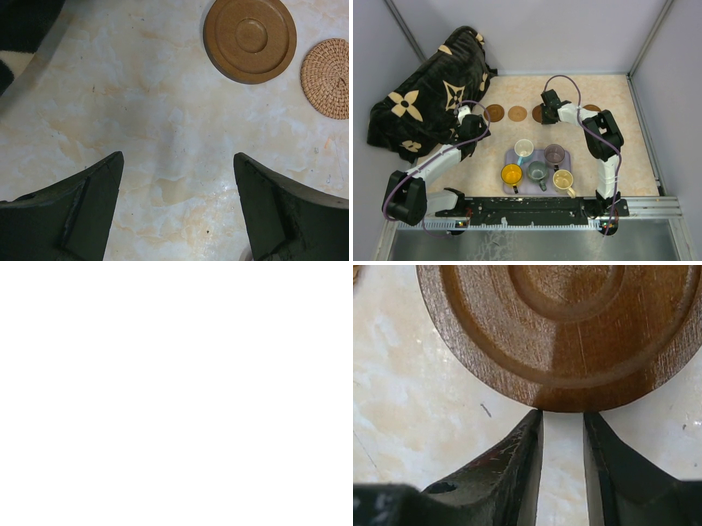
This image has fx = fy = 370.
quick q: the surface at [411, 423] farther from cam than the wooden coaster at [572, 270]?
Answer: Yes
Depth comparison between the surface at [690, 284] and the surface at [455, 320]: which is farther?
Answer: The surface at [455, 320]
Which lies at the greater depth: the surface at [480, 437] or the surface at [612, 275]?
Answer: The surface at [480, 437]
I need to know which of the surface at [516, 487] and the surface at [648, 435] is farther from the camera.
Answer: The surface at [648, 435]
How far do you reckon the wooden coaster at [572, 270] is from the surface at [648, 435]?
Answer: ~2.8 in
